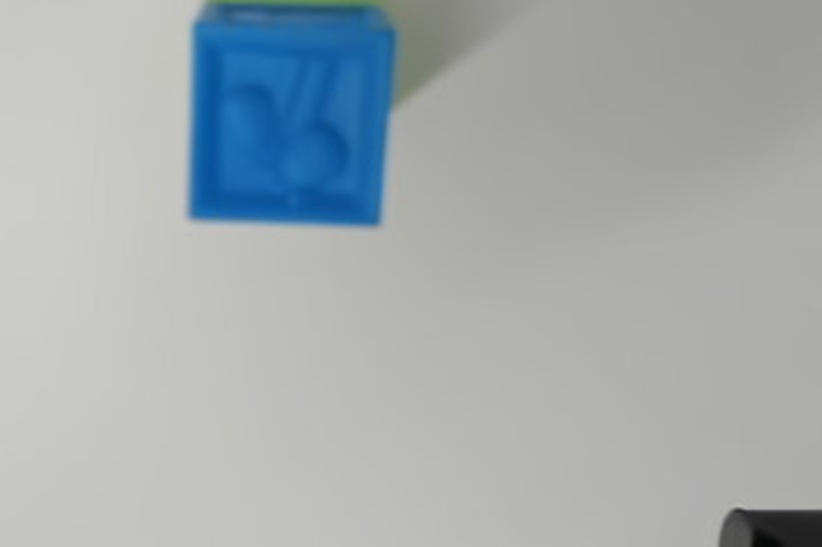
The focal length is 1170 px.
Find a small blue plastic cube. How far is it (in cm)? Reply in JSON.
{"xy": [290, 75], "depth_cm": 30.9}
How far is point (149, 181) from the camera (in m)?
0.427
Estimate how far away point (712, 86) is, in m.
0.413
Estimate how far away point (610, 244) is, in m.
0.431
